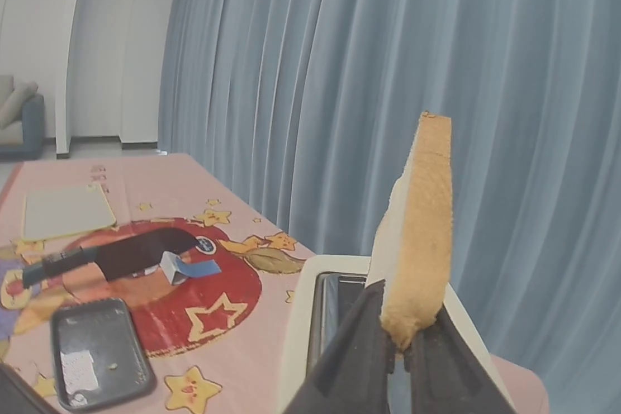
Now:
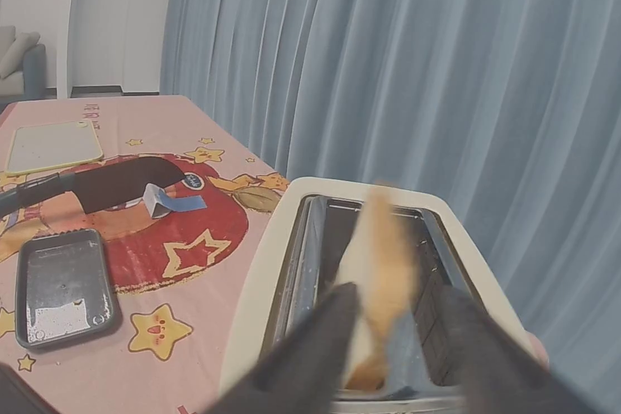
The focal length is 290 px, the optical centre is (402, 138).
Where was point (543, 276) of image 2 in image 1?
[548, 307]
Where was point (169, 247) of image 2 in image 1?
[191, 312]
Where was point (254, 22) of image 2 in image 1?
[249, 73]
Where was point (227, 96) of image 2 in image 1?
[227, 146]
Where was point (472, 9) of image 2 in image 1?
[457, 57]
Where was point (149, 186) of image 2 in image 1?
[166, 254]
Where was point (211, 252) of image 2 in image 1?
[230, 315]
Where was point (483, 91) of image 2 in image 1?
[474, 134]
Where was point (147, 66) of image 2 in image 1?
[145, 117]
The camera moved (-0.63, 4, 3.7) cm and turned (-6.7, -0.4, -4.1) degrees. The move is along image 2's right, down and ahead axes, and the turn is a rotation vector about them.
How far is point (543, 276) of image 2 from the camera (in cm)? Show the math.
Match in image 1: (548, 307)
Lens distortion: too large to triangulate
Depth ≈ 76.9 cm
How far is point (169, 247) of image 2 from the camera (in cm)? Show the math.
Match in image 1: (191, 312)
Lens distortion: too large to triangulate
Depth ≈ 27.9 cm
